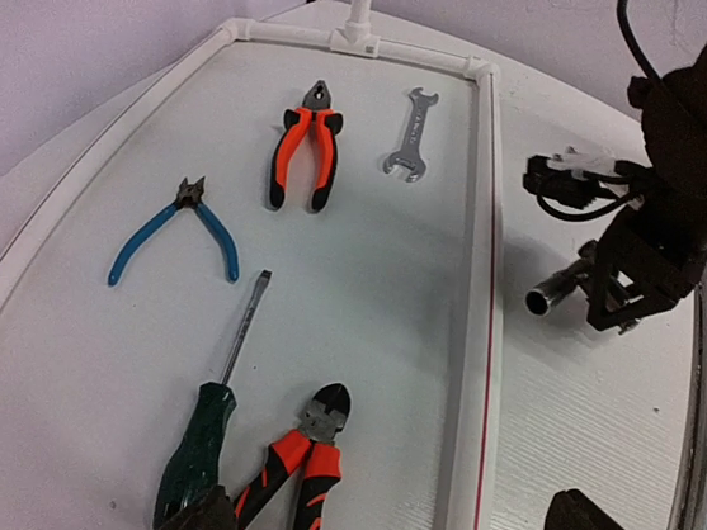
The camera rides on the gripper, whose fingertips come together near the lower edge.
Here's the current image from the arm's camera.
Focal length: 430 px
How much do the fingers need to go left or right to get in line with the pliers located at (314, 110)? Give it in cm.
left 8.2
How much do the fingers need to go left or right to get in line with the spanner located at (408, 157)? Give it in cm.
right 1.3
How much do the fingers need to go left or right to get in line with the screwdriver located at (191, 474)? Give it in cm.
left 10.9
Need the vertical delta between the gripper's pointing axis and the pliers located at (314, 110) in gripper coordinates. Give it in cm.
up 8.6
How much does the wrist need to advance for the fingertips to be even with the pliers located at (314, 110)? Give it in cm.
38.4
